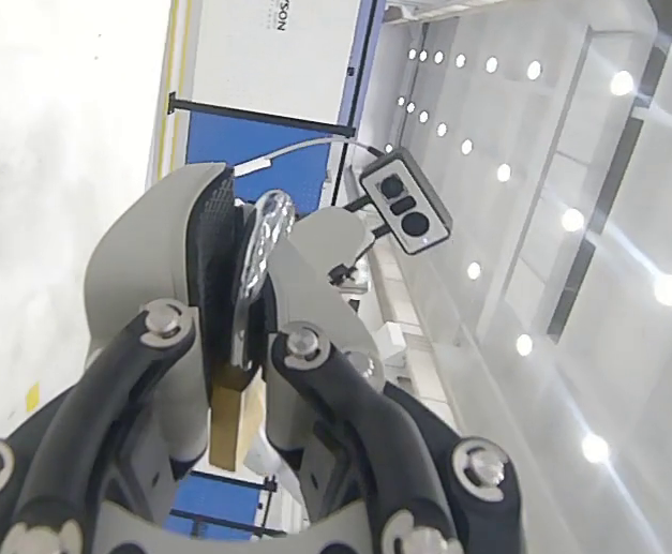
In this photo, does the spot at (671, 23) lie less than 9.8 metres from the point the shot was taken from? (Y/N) Y
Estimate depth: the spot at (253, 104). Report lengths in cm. 326.6 centimetres
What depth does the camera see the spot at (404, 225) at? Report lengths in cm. 35.6 centimetres
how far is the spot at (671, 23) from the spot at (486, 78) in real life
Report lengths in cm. 261.6 centimetres
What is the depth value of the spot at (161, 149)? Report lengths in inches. 132.8 inches
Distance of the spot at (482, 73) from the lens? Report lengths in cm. 811.3 centimetres
